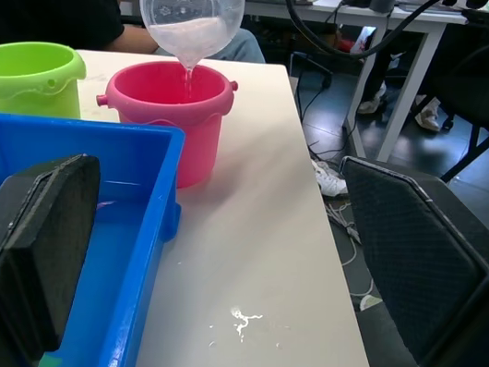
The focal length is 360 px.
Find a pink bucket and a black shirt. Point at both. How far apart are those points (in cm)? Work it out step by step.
Pink bucket: pixel (148, 93), depth ≈ 36.4 cm
Black shirt: pixel (61, 4), depth ≈ 84.5 cm
Gap across the image ≈ 43.6 cm
Depth gap = 84.5 - 36.4 = 48.1 cm
Straight-line distance = √(gap across the image² + depth gap²) = √(43.6² + 48.1²) = 64.9 cm
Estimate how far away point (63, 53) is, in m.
0.39
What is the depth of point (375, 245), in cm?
8.3
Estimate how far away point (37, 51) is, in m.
0.39
